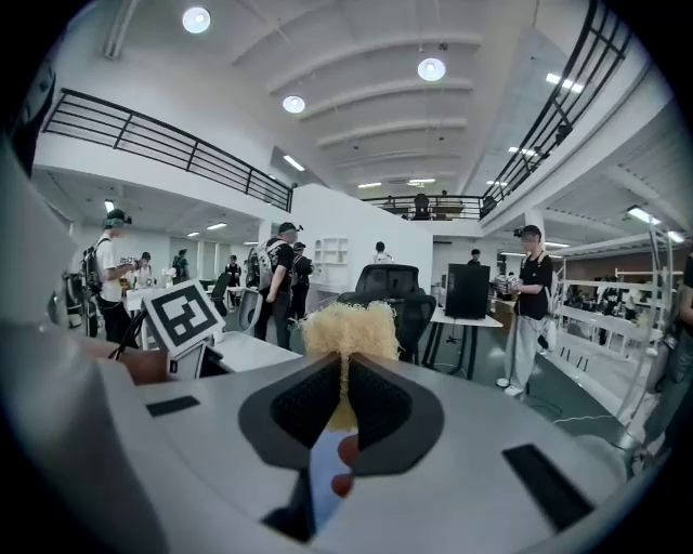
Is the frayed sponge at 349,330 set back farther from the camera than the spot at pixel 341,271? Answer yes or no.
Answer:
No.
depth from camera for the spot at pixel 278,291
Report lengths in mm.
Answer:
Somewhere near 1585 millimeters.
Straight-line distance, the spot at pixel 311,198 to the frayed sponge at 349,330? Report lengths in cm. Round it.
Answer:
Roughly 479 centimeters.
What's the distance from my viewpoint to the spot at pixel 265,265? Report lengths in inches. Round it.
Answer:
56 inches or so.
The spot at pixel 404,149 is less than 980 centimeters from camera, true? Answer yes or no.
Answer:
Yes.
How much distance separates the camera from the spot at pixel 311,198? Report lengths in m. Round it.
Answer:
The spot at pixel 311,198 sits about 4.29 meters away.
